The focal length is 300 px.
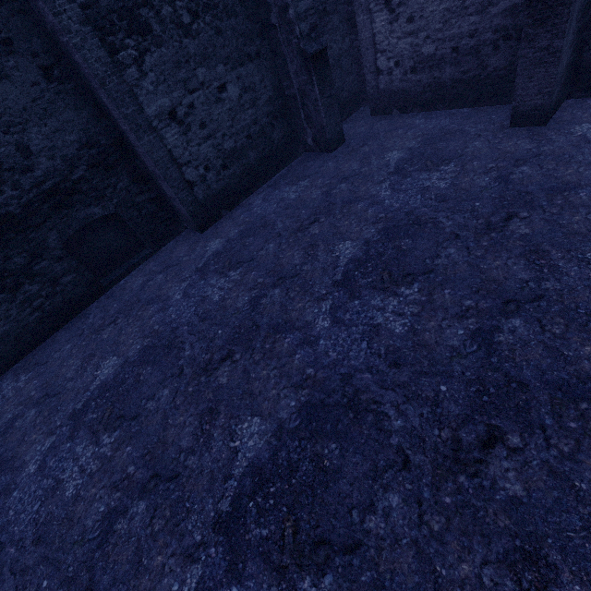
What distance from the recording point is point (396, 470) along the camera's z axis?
9.06 ft

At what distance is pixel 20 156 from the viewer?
5441mm

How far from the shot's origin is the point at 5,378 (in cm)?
616

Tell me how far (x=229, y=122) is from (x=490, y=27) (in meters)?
5.84

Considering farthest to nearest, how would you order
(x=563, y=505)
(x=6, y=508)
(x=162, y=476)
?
(x=6, y=508) > (x=162, y=476) > (x=563, y=505)

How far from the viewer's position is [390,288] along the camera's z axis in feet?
14.0

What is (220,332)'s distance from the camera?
4852mm

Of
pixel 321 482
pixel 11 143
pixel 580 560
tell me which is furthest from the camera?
pixel 11 143

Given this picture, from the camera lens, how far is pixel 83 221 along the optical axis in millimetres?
6426

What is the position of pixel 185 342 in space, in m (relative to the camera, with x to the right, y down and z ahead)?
(-1.86, 0.79, 4.99)

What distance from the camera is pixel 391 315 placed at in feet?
13.0

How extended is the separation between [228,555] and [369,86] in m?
10.6

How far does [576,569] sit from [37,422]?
6.84 meters

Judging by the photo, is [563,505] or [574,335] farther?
[574,335]

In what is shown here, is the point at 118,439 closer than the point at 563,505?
No

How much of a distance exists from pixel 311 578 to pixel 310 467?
820mm

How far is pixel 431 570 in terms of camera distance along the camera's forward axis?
2.26 metres

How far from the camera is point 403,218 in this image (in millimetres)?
5238

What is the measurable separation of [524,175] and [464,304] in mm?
2956

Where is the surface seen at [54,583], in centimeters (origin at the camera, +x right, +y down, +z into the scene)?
(-254, 303, 312)

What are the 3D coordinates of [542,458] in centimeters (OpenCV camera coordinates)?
(207, 136, 247)

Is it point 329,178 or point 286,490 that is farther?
point 329,178

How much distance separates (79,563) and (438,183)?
24.5 ft
